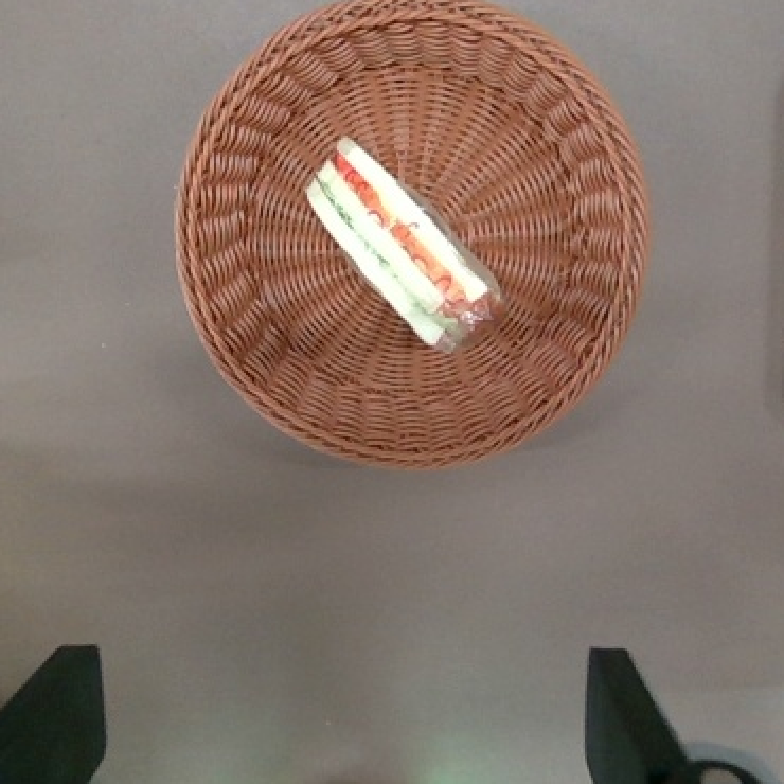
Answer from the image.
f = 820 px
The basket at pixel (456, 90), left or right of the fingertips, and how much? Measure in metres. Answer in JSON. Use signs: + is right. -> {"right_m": 0.042}
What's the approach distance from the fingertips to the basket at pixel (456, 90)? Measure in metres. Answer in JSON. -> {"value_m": 0.392}
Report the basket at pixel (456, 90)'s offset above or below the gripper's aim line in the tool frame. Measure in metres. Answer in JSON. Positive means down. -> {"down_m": -0.184}
